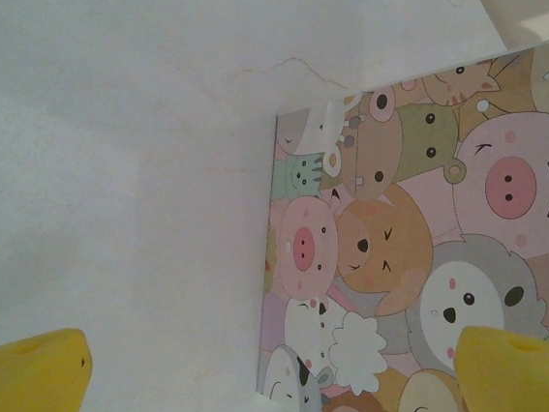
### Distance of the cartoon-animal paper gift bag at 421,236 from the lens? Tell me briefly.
Roughly 19.2 centimetres.

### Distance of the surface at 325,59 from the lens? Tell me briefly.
Roughly 32.5 centimetres.

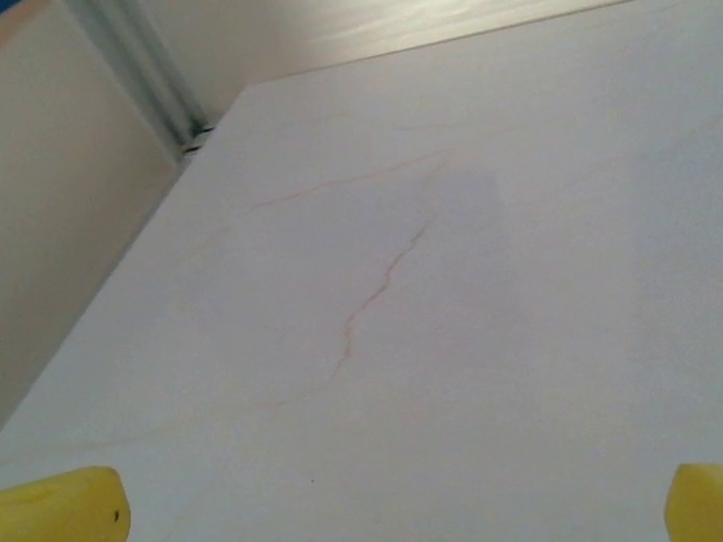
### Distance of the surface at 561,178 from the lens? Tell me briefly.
Roughly 26.9 centimetres.

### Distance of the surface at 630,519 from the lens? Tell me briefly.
Roughly 15.3 centimetres.

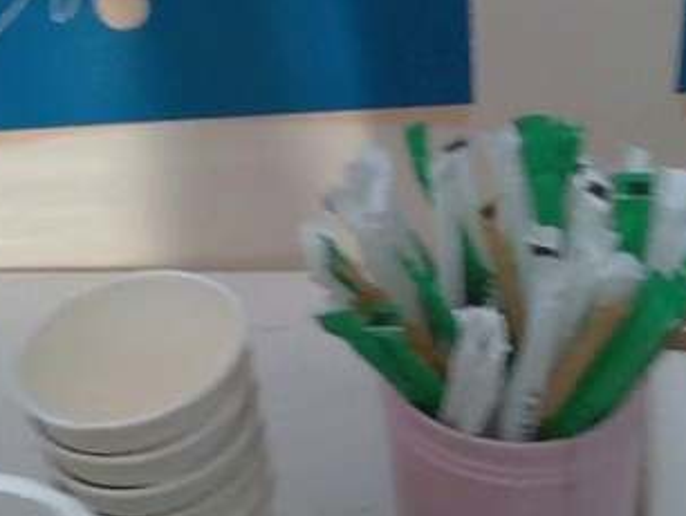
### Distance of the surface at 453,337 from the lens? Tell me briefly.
Roughly 31.1 centimetres.

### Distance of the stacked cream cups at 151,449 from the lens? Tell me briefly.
Roughly 29.9 centimetres.

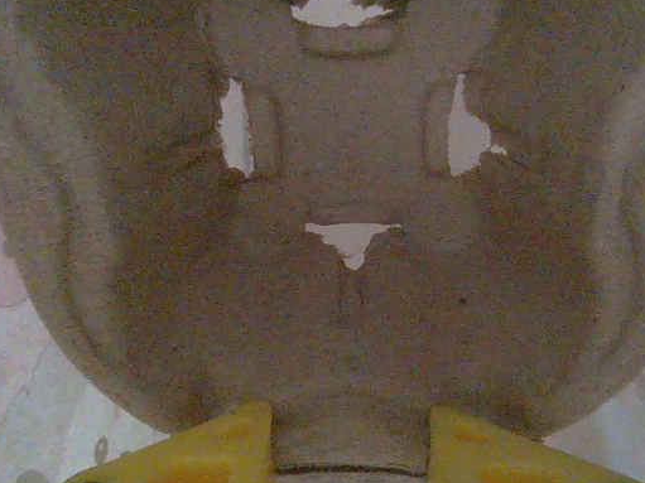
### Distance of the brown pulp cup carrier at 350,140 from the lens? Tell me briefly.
Roughly 11.4 centimetres.

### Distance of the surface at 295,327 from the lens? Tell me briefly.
Roughly 10.5 centimetres.

